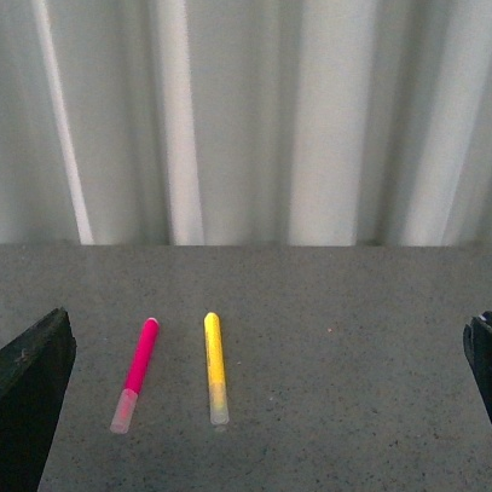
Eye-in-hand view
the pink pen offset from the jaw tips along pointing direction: 9.0 inches
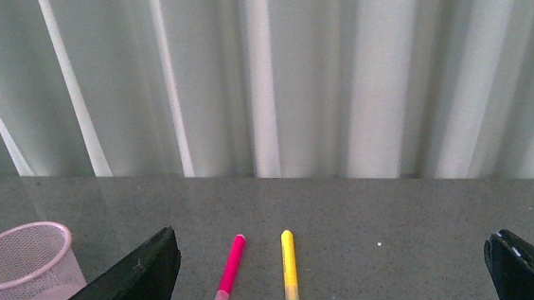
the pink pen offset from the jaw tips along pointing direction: 9.1 inches
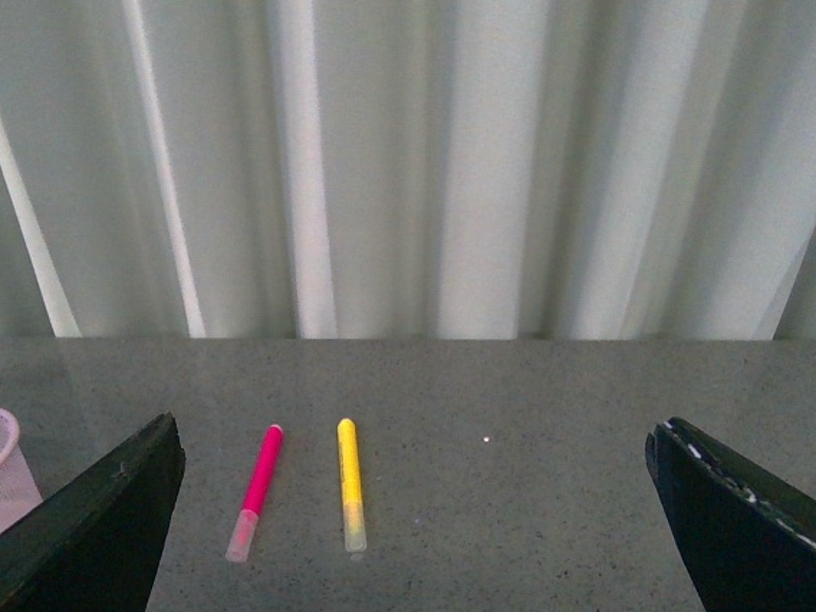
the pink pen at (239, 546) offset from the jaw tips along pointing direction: 7.7 inches
